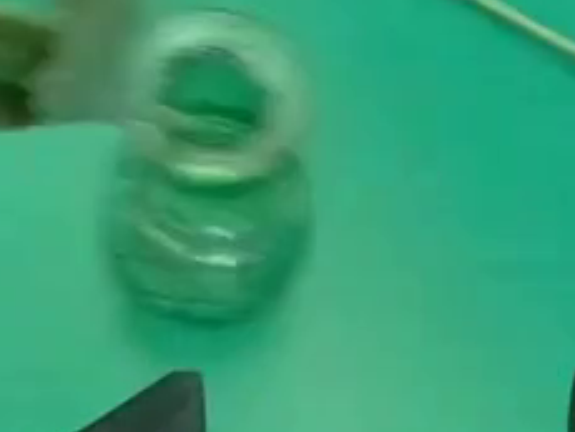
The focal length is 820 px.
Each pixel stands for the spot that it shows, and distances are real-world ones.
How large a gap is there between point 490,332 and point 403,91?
11.8 centimetres

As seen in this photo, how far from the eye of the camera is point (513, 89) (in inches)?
15.25

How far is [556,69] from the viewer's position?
39.5cm

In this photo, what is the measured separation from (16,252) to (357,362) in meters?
0.144

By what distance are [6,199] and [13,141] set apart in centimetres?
2.7

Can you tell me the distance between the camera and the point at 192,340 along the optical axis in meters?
0.323

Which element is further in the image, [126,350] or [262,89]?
[126,350]

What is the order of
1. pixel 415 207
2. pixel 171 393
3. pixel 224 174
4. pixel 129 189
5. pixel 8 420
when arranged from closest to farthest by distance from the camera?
pixel 171 393 → pixel 224 174 → pixel 129 189 → pixel 8 420 → pixel 415 207

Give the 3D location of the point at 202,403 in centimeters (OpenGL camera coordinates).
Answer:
(-1.1, -2.4, -10.4)

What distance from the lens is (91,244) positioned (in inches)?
13.16

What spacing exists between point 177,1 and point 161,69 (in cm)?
17.7

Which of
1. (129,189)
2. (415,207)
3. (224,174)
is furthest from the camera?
(415,207)

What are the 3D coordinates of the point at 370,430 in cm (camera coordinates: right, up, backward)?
(3.3, -8.4, -31.6)

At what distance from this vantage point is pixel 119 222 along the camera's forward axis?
0.912ft

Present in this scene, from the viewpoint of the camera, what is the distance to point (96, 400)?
310 millimetres

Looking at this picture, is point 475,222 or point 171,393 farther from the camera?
point 475,222

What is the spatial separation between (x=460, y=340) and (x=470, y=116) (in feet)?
0.351

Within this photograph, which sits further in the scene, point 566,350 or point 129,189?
point 566,350

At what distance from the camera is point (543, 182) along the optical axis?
14.53 inches

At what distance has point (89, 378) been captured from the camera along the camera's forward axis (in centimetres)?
31.3

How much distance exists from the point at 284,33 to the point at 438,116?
8.1cm

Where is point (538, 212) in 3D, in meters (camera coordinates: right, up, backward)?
(0.112, 0.001, -0.362)

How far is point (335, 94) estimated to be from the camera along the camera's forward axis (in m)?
0.376
